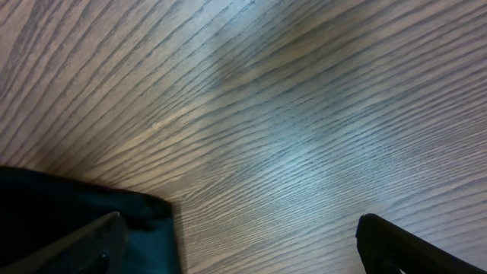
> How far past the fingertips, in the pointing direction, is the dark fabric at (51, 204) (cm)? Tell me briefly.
Around 13.8 centimeters to go.
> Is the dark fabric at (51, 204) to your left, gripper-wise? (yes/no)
Yes.
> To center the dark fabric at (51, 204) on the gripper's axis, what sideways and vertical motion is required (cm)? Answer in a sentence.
It's 20.8 centimeters left and 10.7 centimeters down.
